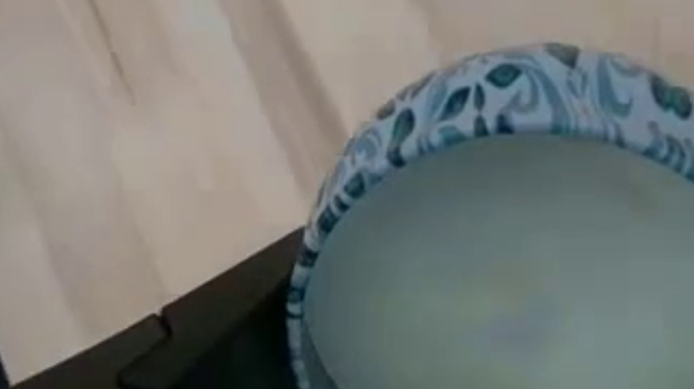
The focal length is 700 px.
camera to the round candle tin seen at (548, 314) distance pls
The distance between the lens and the round candle tin seen at (548, 314) is 0.093 m.
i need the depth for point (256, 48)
The depth of point (256, 48) is 0.246 m.
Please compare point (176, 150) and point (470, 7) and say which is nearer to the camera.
Of point (176, 150) and point (470, 7), nearest the camera position is point (470, 7).
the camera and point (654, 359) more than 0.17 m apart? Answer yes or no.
No.
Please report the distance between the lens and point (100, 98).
Along the camera's viewing axis, point (100, 98) is 0.279 m out.
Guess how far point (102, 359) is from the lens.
The camera is separated from point (102, 359) by 0.071 m.
